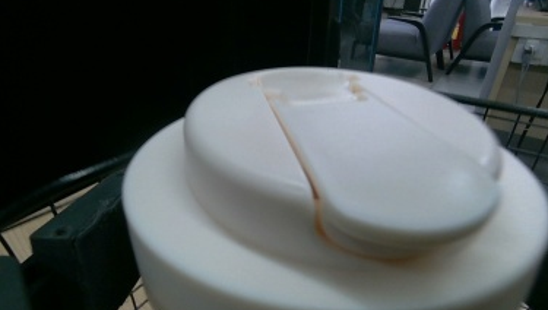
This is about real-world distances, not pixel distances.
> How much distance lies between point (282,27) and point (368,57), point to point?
About 832 mm apart.
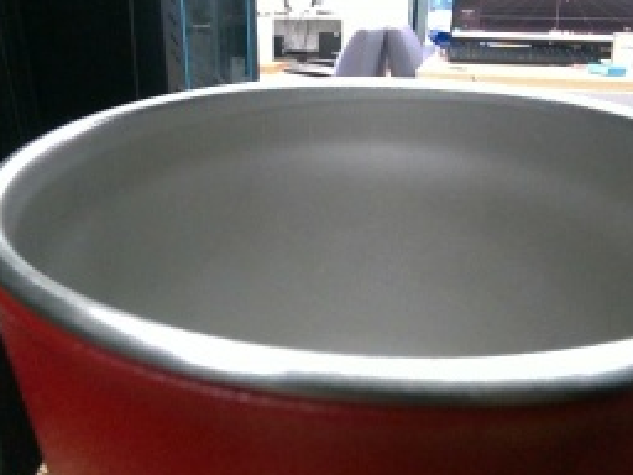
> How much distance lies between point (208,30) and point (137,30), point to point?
About 420 mm apart.
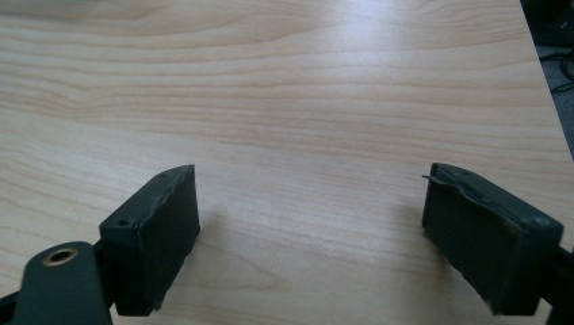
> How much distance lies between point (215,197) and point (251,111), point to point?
About 42 mm apart.
